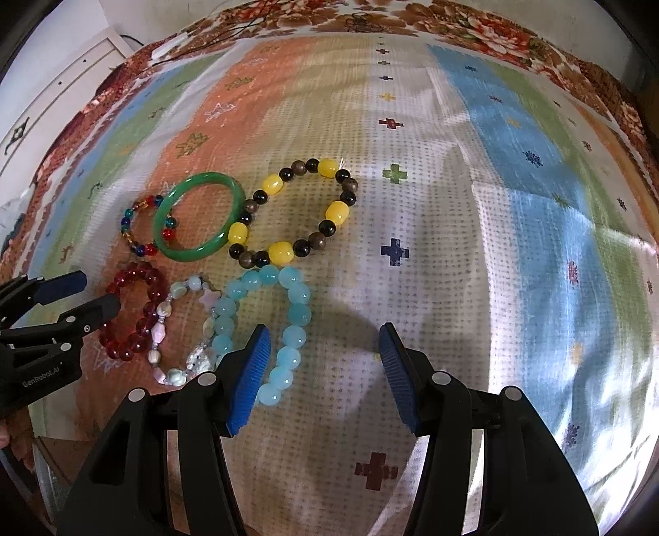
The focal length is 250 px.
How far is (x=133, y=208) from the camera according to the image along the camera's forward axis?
0.580ft

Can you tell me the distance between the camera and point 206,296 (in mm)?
137

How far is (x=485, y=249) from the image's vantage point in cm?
12.7

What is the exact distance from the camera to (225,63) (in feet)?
0.990

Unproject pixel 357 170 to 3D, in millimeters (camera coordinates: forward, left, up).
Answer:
(161, -19, 67)

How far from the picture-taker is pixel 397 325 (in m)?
0.121

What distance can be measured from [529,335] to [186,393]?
16.4 cm

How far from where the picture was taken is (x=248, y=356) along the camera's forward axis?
0.089 meters

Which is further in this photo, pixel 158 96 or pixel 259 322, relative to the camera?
pixel 158 96

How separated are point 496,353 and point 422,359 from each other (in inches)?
2.28

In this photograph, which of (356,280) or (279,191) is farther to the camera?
(279,191)

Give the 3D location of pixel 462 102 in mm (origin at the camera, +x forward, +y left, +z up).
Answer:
(199, -143, 179)

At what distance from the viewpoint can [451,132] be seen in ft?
0.573

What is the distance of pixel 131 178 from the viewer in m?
0.199

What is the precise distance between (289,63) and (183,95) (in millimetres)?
167

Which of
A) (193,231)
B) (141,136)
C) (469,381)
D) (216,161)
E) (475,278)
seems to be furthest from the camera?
(141,136)

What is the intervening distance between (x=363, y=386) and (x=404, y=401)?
42 mm

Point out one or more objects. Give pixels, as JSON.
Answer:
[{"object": "green bangle", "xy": [185, 254]}, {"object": "light blue bead bracelet", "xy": [298, 313]}, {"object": "red bead bracelet", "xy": [142, 325]}, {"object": "brown cardboard box", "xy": [61, 453]}, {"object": "yellow-and-dark bead bracelet", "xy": [280, 251]}]
